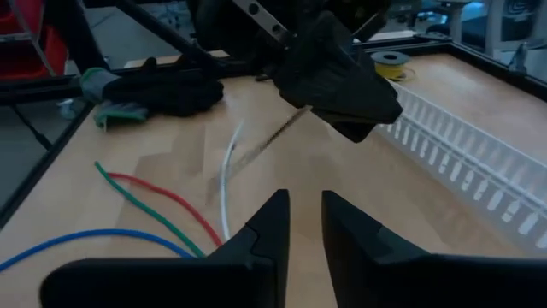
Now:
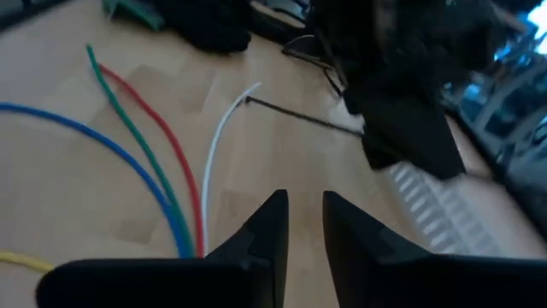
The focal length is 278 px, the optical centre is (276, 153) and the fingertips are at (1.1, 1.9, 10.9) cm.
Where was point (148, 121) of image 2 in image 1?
[163, 201]
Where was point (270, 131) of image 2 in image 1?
[269, 157]
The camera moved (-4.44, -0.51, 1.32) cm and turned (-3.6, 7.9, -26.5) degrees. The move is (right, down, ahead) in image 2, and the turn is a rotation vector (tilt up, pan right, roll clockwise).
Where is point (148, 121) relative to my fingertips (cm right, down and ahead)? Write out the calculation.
Same point in image 1: (163, 201)
Lens distortion: small
Corrected for the turn = (163, 201) rotated by (3.6, -7.9, 26.5) degrees = (111, 118)
Parallax in x = 111 - 148 = -37 px
Pixels from centre = 111 - 276 = -165 px
Depth = (focal length · move right - pixels from centre · move ahead) / parallax = (278 · (-4.44) - (-165) · 1.32) / (-37) = (-1234.32 - (-217.8)) / (-37) = -1016.52 / (-37) = 27.5 cm
Right of the camera = (x - centre x) · depth / focal length = (148 - 276) · 27.5 / 278 = -12.7 cm
Down from the camera = (y - centre y) · depth / focal length = (121 - 153) · 27.5 / 278 = -3.2 cm
From the fingertips = (right, down, depth) - fingertips = (-12.7, -3.2, 27.5) - (1.1, 1.9, 10.9) = (-13.8, -5.1, 16.6) cm
Between the fingers? no
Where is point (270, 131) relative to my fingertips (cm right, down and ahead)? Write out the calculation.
Same point in image 1: (269, 157)
Lens distortion: small
Corrected for the turn = (269, 157) rotated by (3.6, -7.9, 26.5) degrees = (235, 128)
Parallax in x = 235 - 270 = -35 px
Pixels from centre = 235 - 276 = -41 px
Depth = (focal length · move right - pixels from centre · move ahead) / parallax = (278 · (-4.44) - (-41) · 1.32) / (-35) = (-1234.32 - (-54.12)) / (-35) = -1180.2 / (-35) = 33.7 cm
Right of the camera = (x - centre x) · depth / focal length = (270 - 276) · 33.7 / 278 = -0.7 cm
Down from the camera = (y - centre y) · depth / focal length = (131 - 153) · 33.7 / 278 = -2.7 cm
From the fingertips = (right, down, depth) - fingertips = (-0.7, -2.7, 33.7) - (1.1, 1.9, 10.9) = (-1.8, -4.6, 22.8) cm
Between the fingers? no
